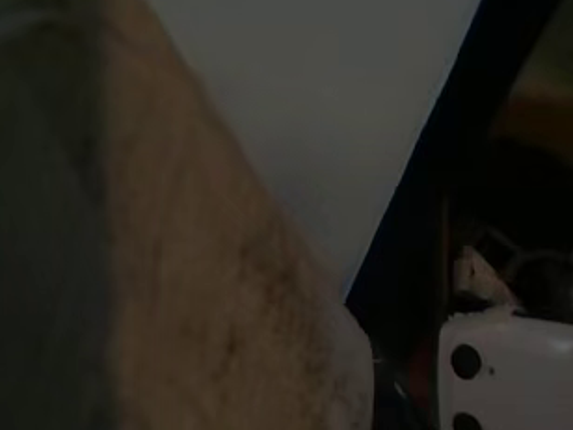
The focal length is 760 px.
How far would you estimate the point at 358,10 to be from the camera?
0.354m

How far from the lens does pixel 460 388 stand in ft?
2.110

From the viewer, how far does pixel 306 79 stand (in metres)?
0.400

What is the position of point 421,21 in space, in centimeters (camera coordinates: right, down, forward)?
(6.0, -8.7, 35.6)

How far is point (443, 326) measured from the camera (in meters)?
0.667

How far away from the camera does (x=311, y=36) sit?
1.218 feet

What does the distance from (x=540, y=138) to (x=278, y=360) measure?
2.811 feet

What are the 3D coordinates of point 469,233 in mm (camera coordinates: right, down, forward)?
(195, 21, 828)

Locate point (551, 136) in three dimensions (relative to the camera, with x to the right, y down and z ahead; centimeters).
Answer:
(29.0, -8.5, 86.8)

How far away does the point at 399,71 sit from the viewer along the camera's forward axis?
389 millimetres

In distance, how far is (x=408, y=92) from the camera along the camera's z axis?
40.2 cm

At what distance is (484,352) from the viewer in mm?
664

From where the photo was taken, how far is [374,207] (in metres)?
0.512
